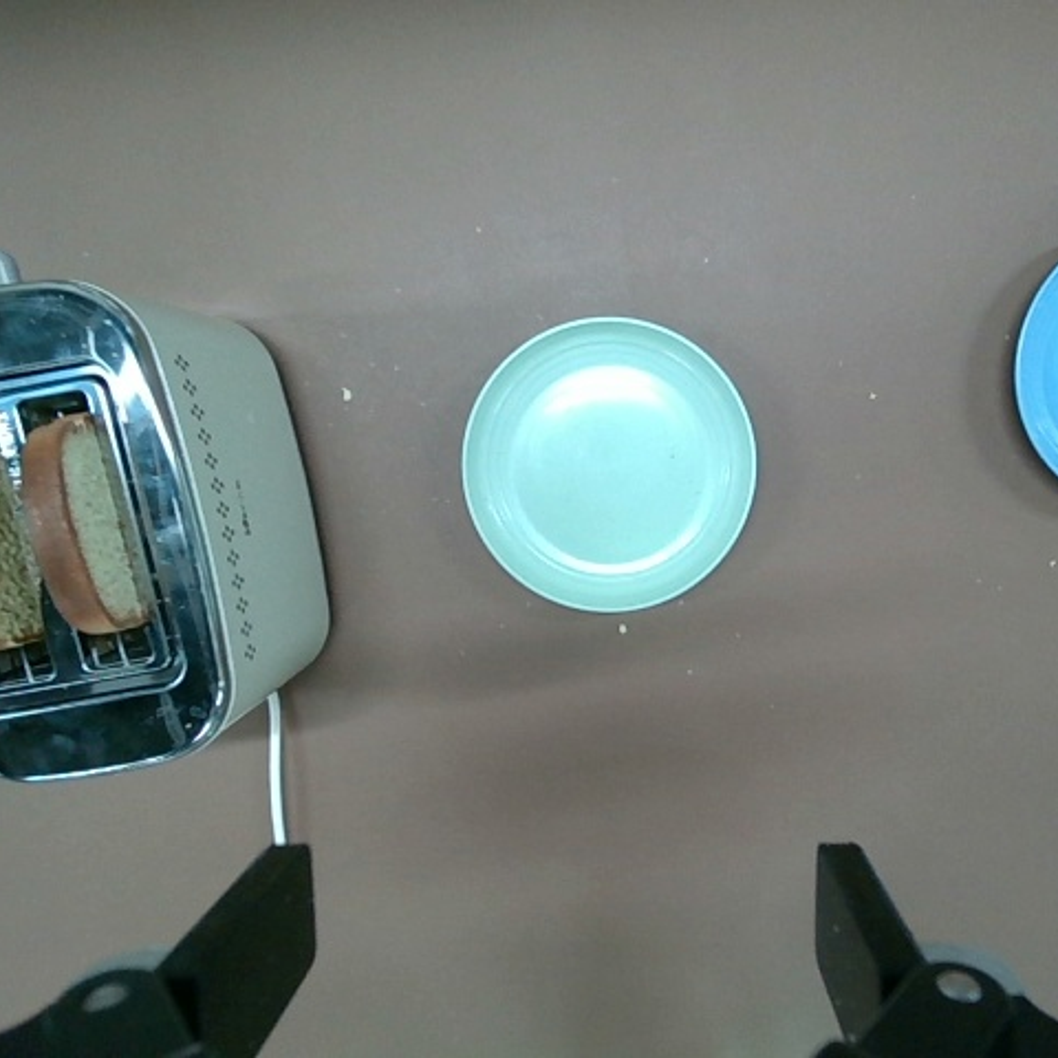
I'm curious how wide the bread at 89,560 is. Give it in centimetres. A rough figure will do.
4cm

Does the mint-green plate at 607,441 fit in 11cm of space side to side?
No

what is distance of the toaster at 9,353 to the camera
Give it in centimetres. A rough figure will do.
The toaster at 9,353 sits about 41cm away.

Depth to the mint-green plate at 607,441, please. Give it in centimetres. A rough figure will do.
Somewhere near 59cm.

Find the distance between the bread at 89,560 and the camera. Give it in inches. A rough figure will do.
I'd say 15in.

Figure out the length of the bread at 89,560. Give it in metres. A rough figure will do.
Probably 0.10m.

